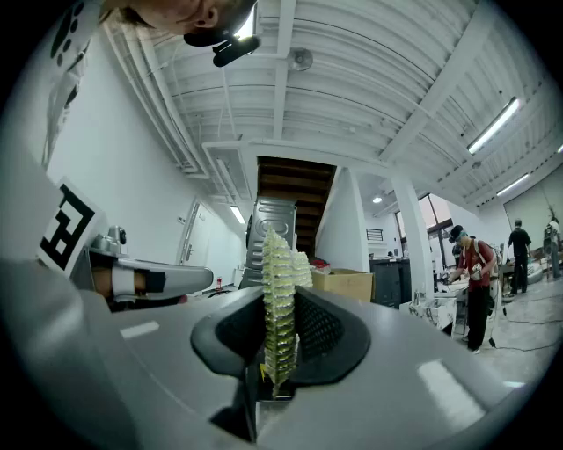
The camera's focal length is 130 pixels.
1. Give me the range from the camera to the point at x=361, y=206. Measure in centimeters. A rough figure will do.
approx. 159 centimeters
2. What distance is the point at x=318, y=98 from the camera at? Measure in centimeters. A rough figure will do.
approx. 117 centimeters
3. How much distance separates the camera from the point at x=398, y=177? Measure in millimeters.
approx. 1672 millimeters
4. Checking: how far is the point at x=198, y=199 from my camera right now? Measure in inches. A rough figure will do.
approx. 98 inches
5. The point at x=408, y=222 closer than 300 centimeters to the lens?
yes
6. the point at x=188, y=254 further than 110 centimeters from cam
yes
